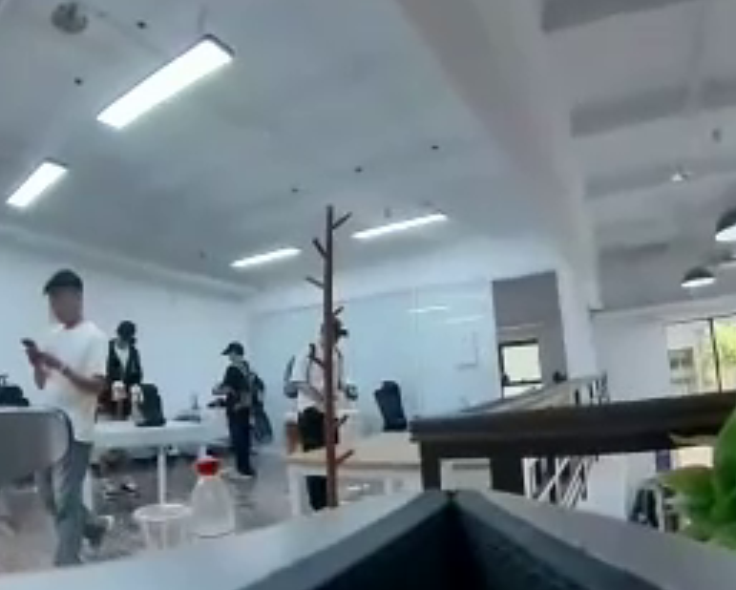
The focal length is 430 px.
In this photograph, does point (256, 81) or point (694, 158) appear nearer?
point (256, 81)

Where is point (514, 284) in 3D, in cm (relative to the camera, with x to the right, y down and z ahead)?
(196.1, -13.1, 560.5)

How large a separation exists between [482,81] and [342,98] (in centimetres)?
289.4

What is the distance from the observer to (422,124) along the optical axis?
177.26 inches

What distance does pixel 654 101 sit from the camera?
3.698m

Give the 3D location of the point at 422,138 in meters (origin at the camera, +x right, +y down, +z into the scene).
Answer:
(0.594, -1.803, 4.791)

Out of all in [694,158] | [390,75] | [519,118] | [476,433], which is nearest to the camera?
[476,433]

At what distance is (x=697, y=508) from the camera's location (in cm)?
31.1

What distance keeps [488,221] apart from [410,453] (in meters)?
4.558

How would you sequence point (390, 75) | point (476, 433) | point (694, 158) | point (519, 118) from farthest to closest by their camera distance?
1. point (694, 158)
2. point (390, 75)
3. point (519, 118)
4. point (476, 433)

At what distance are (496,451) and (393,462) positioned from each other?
1119 mm

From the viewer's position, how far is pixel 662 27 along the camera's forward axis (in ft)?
9.067

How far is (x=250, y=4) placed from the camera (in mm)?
2883

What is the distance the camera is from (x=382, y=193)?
20.059ft

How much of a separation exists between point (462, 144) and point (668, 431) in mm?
4782

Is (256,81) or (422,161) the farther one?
(422,161)

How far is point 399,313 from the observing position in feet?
20.912

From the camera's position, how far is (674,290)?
5380 mm

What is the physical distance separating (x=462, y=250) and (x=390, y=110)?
2446 mm

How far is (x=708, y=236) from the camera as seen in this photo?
5.222m

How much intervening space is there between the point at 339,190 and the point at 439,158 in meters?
1.540

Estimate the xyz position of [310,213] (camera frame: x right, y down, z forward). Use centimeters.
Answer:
(-90.4, -125.9, 672.5)
